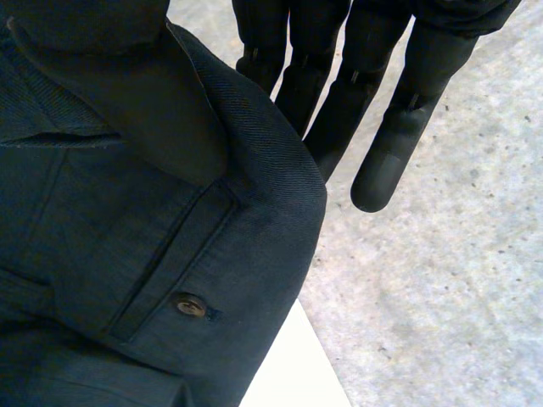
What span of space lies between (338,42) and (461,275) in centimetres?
50.9

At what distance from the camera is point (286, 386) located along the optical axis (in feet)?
1.55

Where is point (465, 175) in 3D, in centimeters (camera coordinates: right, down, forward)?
(34.9, -4.6, 58.9)

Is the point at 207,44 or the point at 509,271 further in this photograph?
the point at 207,44

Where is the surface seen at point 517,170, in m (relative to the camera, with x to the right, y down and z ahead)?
(0.423, -0.052, 0.561)

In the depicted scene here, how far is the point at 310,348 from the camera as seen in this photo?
614 millimetres

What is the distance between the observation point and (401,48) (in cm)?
63.8

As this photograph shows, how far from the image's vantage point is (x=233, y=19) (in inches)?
30.76

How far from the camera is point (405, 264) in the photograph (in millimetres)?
618

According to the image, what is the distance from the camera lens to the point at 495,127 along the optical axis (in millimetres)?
575

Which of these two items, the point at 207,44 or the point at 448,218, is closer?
the point at 448,218

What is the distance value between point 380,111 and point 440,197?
199mm

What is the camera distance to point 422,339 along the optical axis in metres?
0.60

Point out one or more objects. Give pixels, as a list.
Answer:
- button (189, 305)

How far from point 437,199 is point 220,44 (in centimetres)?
59.2

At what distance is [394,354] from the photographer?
61.7 centimetres

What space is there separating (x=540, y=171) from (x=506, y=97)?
5.42 inches
